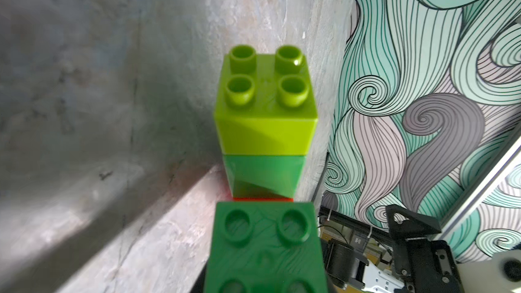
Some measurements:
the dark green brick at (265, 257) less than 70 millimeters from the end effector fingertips yes
